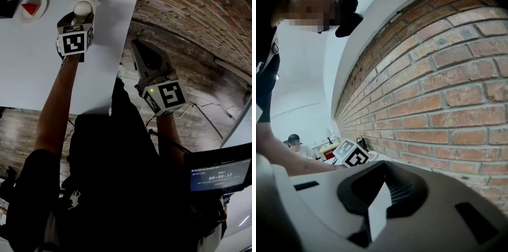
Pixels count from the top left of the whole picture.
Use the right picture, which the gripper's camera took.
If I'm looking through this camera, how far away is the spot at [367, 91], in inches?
17.3 in
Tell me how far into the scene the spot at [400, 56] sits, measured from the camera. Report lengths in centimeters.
21.7 cm
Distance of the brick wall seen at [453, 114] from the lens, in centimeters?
15.6 cm
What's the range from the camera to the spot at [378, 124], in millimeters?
451 mm
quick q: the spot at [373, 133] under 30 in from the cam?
Yes
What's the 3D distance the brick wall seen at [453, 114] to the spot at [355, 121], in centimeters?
75.7 cm
